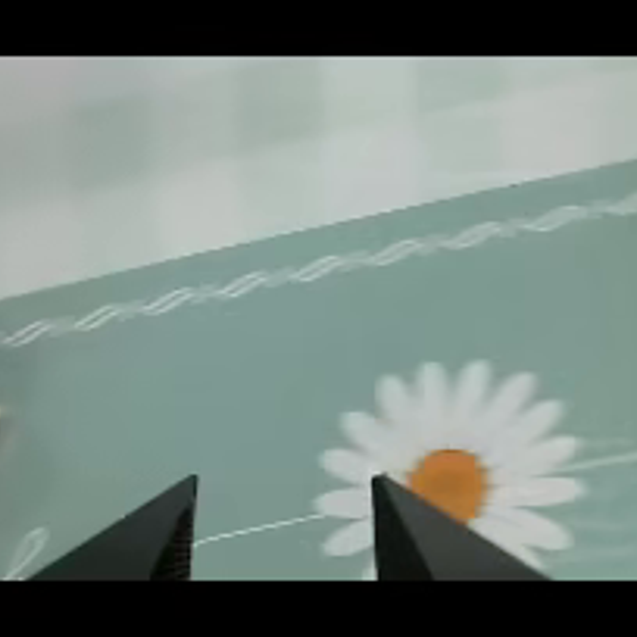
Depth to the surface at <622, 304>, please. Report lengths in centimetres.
33.1

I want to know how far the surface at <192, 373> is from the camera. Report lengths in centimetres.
34.3

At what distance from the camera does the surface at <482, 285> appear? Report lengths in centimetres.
33.4

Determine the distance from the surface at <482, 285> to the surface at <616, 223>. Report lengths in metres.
0.065

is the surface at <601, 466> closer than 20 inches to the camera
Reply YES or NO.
YES

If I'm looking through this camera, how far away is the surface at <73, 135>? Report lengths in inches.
13.8

